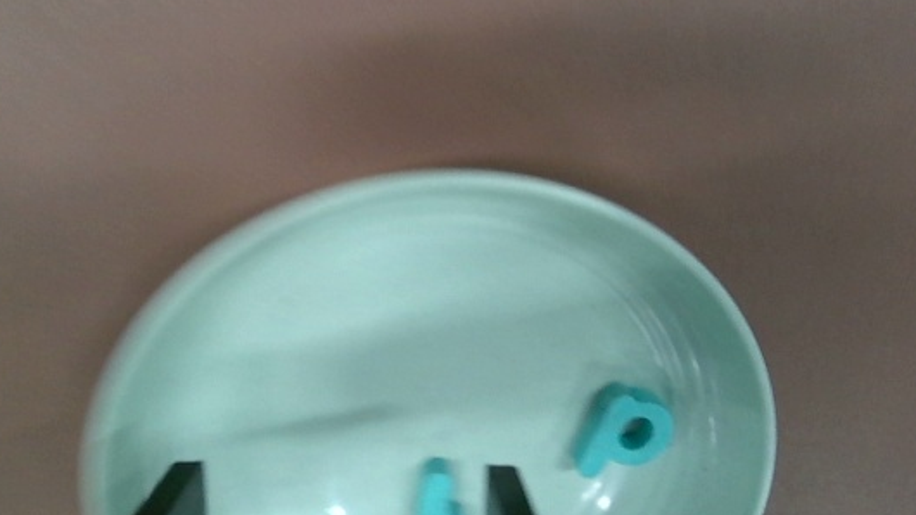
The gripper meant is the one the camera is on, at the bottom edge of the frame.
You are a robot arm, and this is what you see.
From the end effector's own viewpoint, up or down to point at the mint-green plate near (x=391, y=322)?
Up.

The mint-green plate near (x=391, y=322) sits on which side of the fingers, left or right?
Right.

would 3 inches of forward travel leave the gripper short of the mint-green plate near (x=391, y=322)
No.

